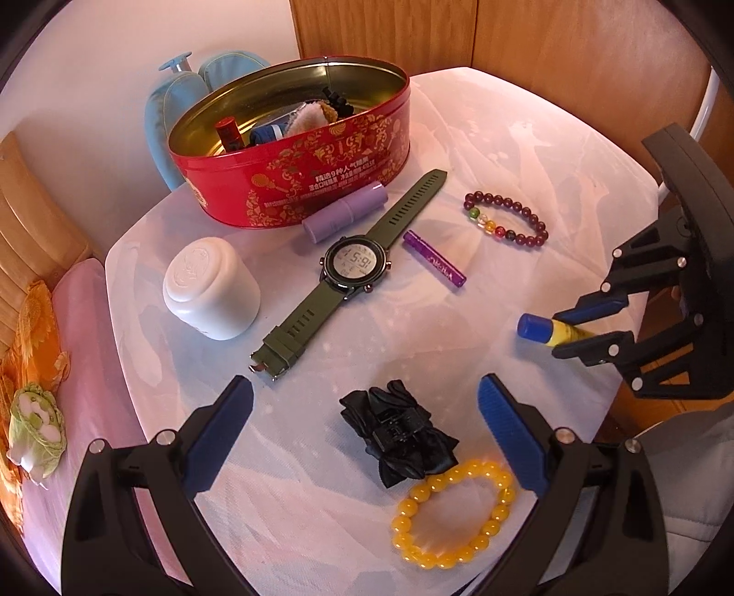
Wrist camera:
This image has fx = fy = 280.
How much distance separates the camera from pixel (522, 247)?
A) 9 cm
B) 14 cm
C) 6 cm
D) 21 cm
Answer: D
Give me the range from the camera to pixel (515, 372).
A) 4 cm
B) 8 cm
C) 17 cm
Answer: C
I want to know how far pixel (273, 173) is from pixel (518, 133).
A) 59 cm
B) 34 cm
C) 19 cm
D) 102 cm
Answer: B
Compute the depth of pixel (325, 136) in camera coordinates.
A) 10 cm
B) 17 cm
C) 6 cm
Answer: B
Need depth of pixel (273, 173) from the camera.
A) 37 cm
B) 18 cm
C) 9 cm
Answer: B
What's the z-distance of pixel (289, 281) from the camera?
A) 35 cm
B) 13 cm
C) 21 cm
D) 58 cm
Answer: C
